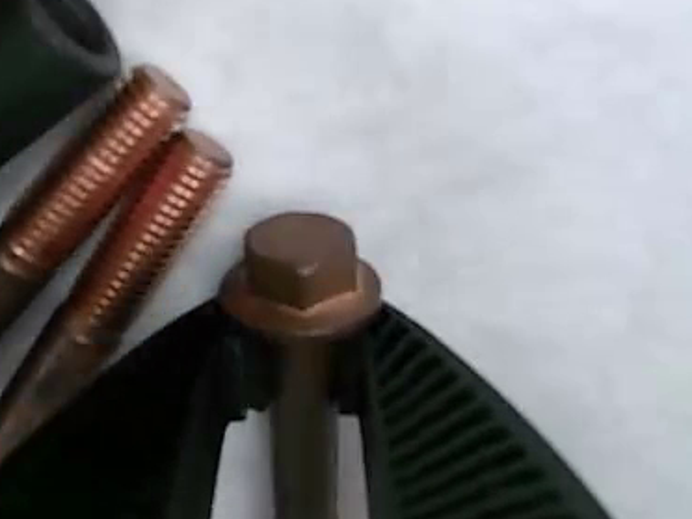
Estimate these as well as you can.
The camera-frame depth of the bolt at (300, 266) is 11 cm.
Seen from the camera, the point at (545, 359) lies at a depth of 12 cm.
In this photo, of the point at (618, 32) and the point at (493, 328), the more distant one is the point at (493, 328).
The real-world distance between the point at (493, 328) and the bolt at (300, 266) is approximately 3 cm.
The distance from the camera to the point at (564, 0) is 10 cm.
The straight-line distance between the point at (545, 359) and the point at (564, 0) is 5 cm.
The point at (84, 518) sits 9 cm from the camera.
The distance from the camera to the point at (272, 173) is 11 cm.
